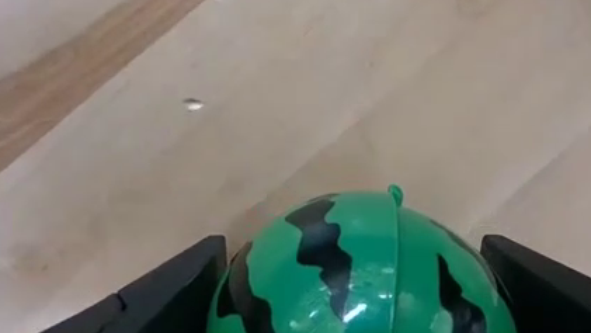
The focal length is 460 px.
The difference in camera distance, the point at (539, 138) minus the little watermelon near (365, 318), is 2.1 inches.
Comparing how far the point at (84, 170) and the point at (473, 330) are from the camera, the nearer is the point at (473, 330).
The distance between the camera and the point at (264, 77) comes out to 4.3 inches.
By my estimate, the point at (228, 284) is 3.2 inches from the camera.
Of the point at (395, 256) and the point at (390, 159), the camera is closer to the point at (395, 256).
